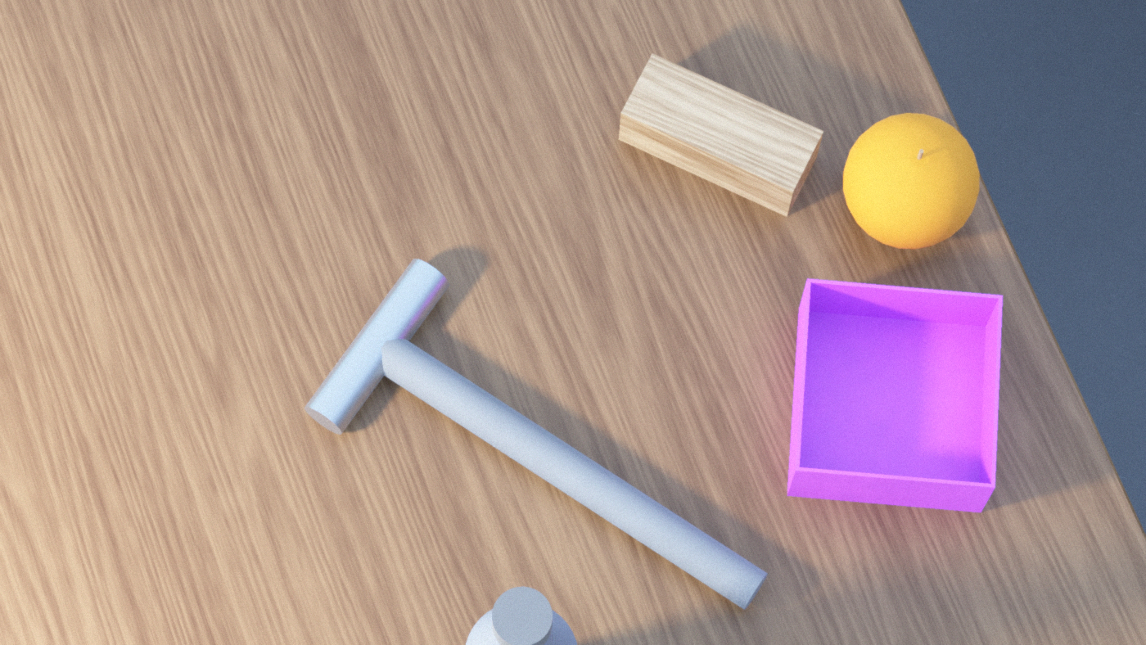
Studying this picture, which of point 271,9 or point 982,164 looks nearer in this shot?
point 271,9

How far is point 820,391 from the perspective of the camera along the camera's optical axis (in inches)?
69.19

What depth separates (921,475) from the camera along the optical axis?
1742 millimetres

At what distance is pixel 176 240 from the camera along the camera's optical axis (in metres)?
1.783

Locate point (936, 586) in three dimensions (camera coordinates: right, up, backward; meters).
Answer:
(0.209, -0.152, -1.724)

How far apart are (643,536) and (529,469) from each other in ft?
0.255

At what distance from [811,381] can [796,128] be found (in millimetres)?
149

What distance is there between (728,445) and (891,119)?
21.3cm

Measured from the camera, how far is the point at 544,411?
1.753m

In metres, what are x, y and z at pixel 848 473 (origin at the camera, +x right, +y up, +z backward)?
(0.155, -0.085, -1.689)

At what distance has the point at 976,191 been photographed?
1.752 metres

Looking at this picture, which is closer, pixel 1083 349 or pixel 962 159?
pixel 962 159

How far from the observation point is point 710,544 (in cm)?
170.5

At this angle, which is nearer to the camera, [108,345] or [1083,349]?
[108,345]

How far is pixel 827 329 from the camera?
1.770 m

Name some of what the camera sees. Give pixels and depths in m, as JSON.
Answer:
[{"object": "block", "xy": [719, 134], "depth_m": 1.767}, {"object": "hammer", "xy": [512, 434], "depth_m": 1.722}]

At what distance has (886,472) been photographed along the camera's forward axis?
1742 mm

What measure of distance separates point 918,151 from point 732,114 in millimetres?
115
